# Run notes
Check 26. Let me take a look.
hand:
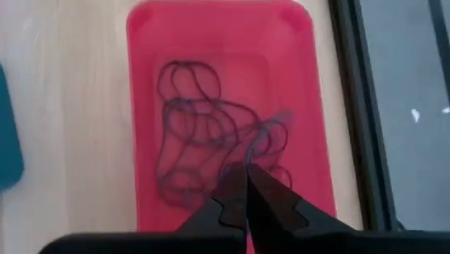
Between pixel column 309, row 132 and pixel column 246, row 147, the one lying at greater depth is pixel column 246, row 147.
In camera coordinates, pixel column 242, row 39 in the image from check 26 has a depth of 22.3 centimetres.
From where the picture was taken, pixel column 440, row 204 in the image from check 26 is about 120.2 centimetres away.
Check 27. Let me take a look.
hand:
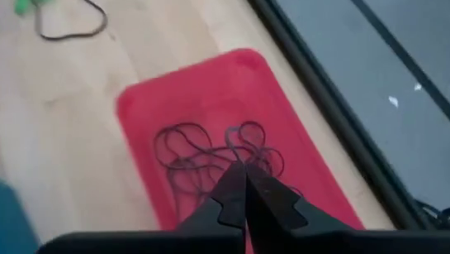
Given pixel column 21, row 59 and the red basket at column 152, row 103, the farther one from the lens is pixel column 21, row 59.
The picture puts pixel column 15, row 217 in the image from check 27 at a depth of 20.3 centimetres.
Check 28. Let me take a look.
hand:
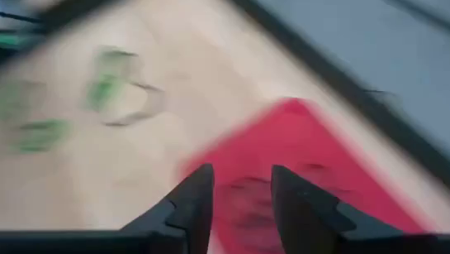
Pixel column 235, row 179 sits 27.3 centimetres from the camera.
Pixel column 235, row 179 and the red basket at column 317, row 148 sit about 8.7 centimetres from each other.
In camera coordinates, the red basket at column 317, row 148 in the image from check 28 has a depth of 25.9 centimetres.
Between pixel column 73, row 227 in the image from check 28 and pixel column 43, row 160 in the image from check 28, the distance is 10.5 centimetres.
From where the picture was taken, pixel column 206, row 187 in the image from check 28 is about 8.3 centimetres away.
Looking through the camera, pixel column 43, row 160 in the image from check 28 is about 33.0 centimetres away.
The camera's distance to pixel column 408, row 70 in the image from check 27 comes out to 143.4 centimetres.
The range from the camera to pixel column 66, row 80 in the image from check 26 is 22.1 centimetres.
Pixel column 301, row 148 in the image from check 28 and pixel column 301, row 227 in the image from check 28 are 20.4 centimetres apart.
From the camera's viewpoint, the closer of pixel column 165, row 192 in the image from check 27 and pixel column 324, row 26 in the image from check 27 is pixel column 165, row 192 in the image from check 27.
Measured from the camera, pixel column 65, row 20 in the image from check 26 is 22.6 centimetres away.
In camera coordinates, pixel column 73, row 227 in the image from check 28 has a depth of 28.1 centimetres.
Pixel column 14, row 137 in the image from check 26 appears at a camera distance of 20.2 centimetres.
